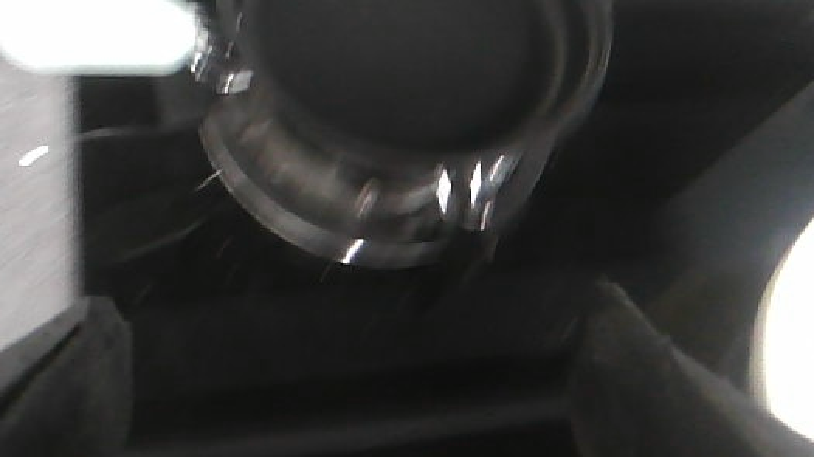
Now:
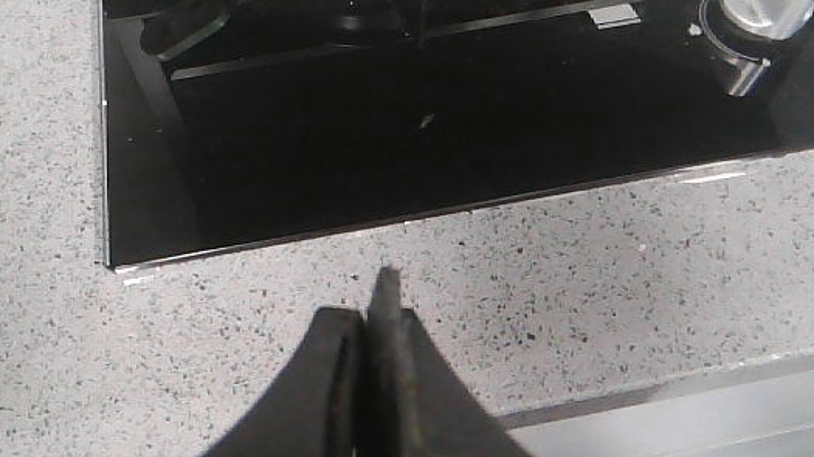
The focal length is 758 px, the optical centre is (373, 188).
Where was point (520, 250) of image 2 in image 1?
out of view
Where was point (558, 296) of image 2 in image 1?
out of view
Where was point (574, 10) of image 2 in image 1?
hidden
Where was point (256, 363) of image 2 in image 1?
out of view
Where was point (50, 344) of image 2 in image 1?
out of view
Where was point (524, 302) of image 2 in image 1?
out of view
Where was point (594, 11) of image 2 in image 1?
hidden
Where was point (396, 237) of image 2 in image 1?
out of view
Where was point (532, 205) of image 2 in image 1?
out of view
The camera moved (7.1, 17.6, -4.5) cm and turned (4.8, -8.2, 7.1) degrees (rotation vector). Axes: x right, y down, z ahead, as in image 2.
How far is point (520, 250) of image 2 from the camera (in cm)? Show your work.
Match in image 1: out of view, so can't triangulate
Estimated depth ≈ 31.9 cm
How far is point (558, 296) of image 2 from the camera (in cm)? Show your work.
Match in image 1: out of view, so can't triangulate
Estimated depth ≈ 30.9 cm
